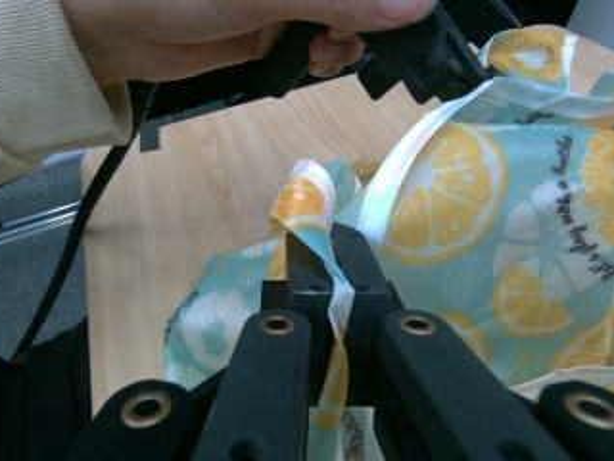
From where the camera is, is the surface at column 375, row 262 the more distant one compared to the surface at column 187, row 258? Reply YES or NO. NO
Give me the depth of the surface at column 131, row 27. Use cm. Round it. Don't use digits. Sixteen centimetres
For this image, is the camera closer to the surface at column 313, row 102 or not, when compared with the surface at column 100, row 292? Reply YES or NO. NO
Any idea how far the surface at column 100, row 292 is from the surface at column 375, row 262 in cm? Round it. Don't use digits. Twenty-eight centimetres
